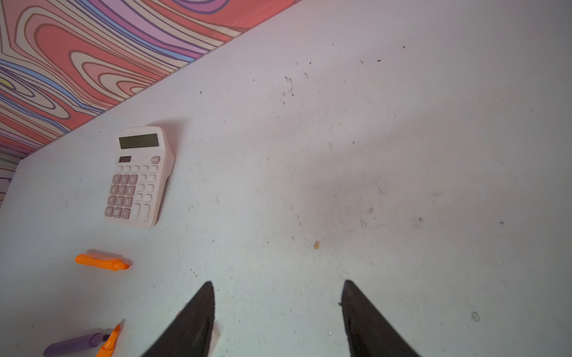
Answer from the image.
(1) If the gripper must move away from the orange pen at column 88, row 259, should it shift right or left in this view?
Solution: Right
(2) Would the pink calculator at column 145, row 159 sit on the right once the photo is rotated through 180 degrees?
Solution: Yes
